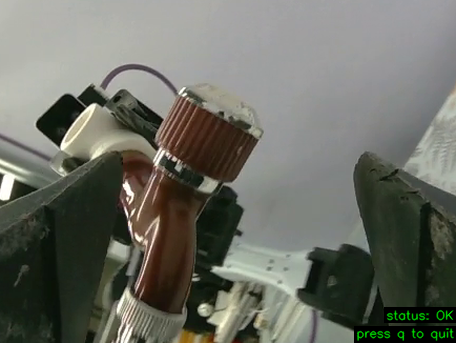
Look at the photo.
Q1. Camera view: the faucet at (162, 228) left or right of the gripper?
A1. Left.

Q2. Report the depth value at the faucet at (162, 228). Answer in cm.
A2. 15.0 centimetres.

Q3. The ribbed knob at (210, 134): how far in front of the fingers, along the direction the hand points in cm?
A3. 0.8 centimetres.

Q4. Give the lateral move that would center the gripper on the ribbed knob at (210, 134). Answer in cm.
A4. 0.9 centimetres left.

